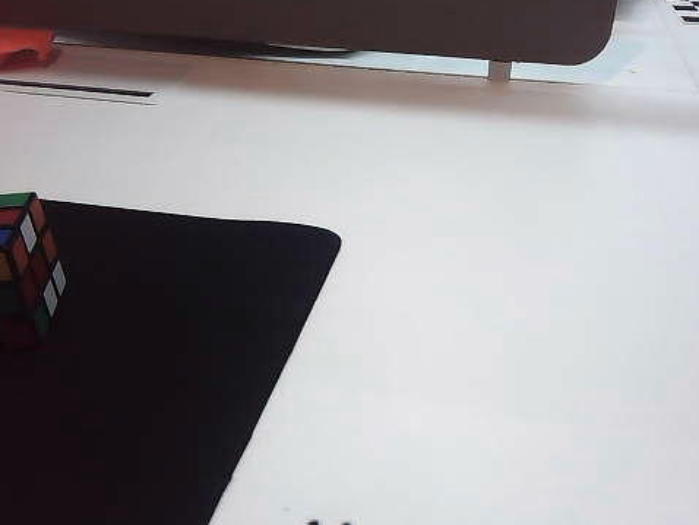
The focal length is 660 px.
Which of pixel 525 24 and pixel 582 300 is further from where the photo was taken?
pixel 525 24

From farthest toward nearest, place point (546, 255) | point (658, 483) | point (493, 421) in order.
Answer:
1. point (546, 255)
2. point (493, 421)
3. point (658, 483)

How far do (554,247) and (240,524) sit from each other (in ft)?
0.854

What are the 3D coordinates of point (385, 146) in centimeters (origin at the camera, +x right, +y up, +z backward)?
(3.0, 9.5, -55.2)

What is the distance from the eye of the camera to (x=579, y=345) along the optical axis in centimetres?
33.5

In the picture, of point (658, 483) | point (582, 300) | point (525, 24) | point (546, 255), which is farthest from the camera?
point (525, 24)

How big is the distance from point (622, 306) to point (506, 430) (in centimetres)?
12.3

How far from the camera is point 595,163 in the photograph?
0.520m

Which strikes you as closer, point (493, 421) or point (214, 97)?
point (493, 421)

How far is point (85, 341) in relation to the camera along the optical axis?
343 mm

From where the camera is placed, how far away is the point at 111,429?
0.962ft

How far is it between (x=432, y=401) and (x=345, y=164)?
0.867 feet

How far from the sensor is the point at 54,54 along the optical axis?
2.519 ft

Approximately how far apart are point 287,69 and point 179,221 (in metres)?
0.330

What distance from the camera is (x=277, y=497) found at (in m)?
0.263

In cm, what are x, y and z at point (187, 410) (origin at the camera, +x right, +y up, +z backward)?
(-7.2, -6.6, -30.1)

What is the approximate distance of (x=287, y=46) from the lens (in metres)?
0.787

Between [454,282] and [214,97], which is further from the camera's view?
[214,97]

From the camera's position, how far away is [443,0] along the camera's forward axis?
2.139 feet

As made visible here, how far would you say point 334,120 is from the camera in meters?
0.599

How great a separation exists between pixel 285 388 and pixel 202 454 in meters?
0.051

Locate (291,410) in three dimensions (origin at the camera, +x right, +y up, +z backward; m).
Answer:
(-0.026, -0.067, -0.303)

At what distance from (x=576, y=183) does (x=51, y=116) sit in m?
0.451
